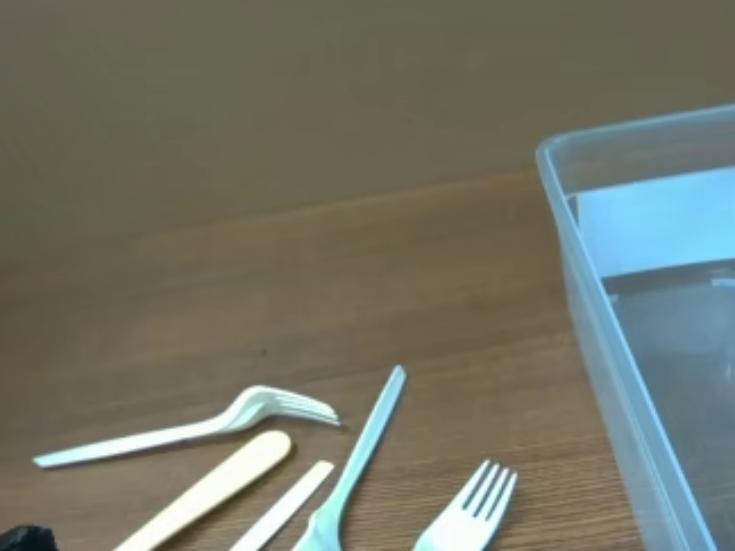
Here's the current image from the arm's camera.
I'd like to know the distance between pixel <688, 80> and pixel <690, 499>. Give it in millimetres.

The direct distance between pixel <688, 80> and pixel <690, 499> works out to 470 millimetres.

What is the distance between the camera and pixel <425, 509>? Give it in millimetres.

The range from the camera to pixel <425, 509> is 318 millimetres.

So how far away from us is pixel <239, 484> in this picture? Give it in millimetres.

The image puts pixel <239, 484> at a depth of 353 millimetres.

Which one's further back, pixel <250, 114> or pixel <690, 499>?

Between pixel <250, 114> and pixel <690, 499>, the one lying at greater depth is pixel <250, 114>.

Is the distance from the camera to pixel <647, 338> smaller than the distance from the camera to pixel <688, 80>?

yes

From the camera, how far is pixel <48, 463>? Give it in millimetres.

The range from the camera to pixel <48, 463> is 404 millimetres.

